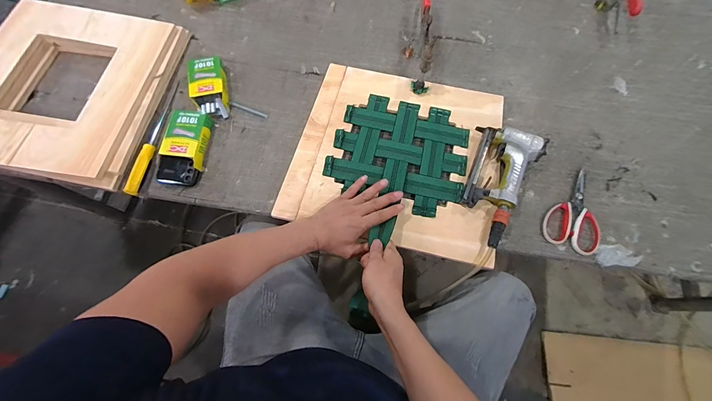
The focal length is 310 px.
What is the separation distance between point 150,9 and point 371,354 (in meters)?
1.017

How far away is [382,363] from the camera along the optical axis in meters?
0.520

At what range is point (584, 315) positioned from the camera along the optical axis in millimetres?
1041

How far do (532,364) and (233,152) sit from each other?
1.092 metres

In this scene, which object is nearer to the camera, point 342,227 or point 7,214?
point 342,227

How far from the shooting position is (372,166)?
65.7 cm

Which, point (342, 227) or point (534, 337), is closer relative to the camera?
point (342, 227)

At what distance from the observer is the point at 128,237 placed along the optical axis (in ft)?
3.822

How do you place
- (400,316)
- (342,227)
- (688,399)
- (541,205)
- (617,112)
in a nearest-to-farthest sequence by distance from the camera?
1. (400,316)
2. (342,227)
3. (541,205)
4. (617,112)
5. (688,399)

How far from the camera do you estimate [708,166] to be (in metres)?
0.659

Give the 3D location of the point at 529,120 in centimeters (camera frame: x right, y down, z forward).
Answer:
(39.8, -18.4, 70.8)

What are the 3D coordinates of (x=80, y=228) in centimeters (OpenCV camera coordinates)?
(-105.6, 10.9, 117.8)

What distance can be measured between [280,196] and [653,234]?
2.460 feet

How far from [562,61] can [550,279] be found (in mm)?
708

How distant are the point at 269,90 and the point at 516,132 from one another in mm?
563

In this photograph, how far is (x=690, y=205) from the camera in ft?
2.043

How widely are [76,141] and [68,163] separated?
5.2 centimetres

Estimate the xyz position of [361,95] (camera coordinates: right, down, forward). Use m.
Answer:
(0.014, -0.244, 0.716)

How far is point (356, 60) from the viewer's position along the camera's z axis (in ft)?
2.504

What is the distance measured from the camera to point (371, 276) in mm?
493

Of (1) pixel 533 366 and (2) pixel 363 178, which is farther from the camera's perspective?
(1) pixel 533 366

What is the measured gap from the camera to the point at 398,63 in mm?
766

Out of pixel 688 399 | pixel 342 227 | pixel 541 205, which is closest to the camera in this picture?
pixel 342 227
